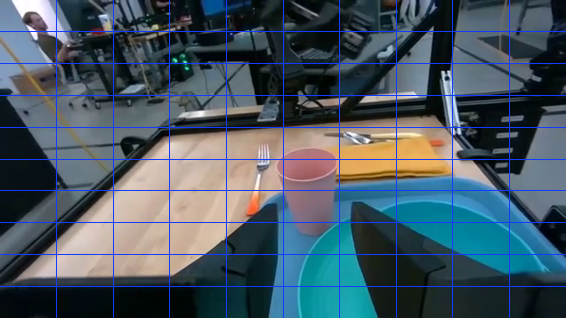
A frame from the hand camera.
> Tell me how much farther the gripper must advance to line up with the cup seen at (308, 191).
233 mm
